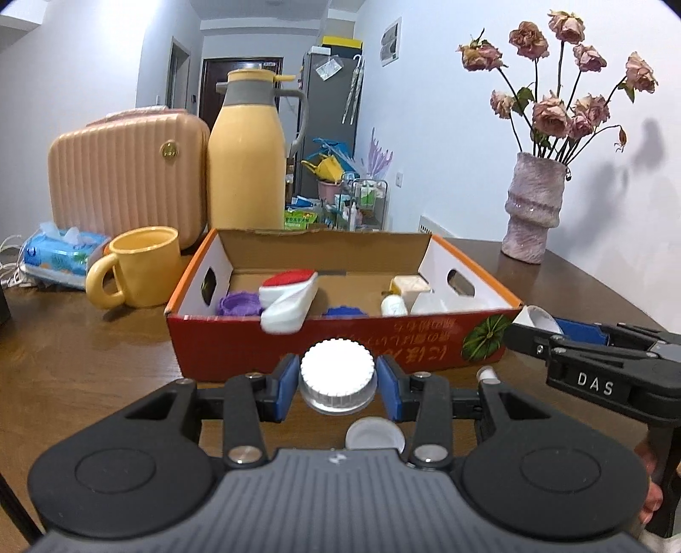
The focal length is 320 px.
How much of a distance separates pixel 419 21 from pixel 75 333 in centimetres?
212.6

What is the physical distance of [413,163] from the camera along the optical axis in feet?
5.58

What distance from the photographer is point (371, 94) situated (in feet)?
7.66

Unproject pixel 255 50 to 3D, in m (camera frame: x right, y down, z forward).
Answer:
(-1.182, -3.306, 3.500)

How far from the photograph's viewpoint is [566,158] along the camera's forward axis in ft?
1.69

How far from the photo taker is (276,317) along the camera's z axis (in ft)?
0.61

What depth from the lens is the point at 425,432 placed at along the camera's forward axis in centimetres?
6.9

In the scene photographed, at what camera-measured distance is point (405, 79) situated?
1.69m

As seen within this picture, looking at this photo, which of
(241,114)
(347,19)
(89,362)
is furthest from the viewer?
(347,19)

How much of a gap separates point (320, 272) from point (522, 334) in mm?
320

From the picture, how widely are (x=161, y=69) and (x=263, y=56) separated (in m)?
1.89

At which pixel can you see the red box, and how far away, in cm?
[241,347], 23.6 cm

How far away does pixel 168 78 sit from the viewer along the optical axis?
2454 millimetres

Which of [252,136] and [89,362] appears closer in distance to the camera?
[89,362]

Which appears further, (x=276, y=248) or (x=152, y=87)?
(x=152, y=87)

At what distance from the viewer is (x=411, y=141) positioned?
170.1 cm

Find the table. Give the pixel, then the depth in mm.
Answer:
[85, 366], 233 mm

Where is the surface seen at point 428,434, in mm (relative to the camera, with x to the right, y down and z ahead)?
(21, 36, 68)

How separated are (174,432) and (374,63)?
2.89 metres

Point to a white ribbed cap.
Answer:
(337,377)
